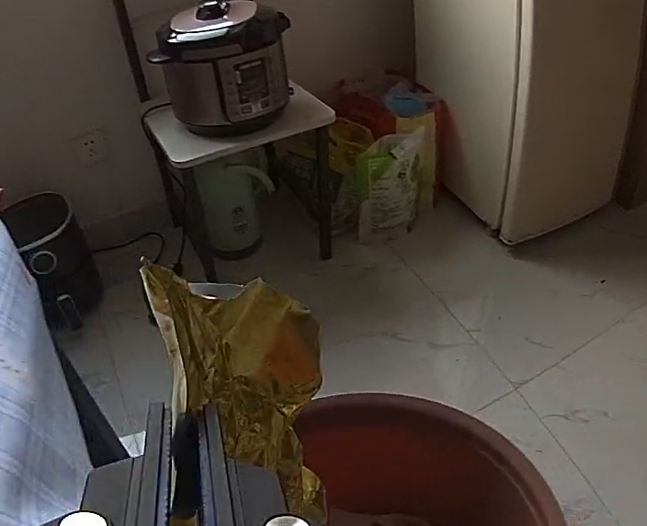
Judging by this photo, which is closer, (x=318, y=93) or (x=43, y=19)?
(x=43, y=19)

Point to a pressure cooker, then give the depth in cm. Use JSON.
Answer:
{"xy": [226, 67], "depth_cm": 108.0}

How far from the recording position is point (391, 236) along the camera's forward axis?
1.598 meters

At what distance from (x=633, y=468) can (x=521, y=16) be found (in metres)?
0.979

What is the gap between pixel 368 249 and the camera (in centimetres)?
156.7

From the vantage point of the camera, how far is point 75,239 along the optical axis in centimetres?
132.8

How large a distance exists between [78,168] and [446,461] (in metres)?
1.387

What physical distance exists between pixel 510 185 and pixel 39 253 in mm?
1197

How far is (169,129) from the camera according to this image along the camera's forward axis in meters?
1.265

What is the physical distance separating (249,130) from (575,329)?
36.33 inches

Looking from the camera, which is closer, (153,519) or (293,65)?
(153,519)

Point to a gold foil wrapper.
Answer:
[240,371]

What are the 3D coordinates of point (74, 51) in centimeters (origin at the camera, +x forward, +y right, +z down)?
(126.2, -60.3, -54.8)

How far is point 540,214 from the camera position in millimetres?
1494

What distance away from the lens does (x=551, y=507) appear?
31.2 cm

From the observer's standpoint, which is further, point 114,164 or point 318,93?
point 318,93

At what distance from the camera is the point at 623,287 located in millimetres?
1413

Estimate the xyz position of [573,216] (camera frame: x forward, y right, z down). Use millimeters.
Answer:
(1568, 756, -135)

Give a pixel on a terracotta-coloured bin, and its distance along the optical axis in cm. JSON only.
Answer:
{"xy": [483, 490], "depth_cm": 35.6}

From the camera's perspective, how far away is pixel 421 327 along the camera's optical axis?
135.1 centimetres
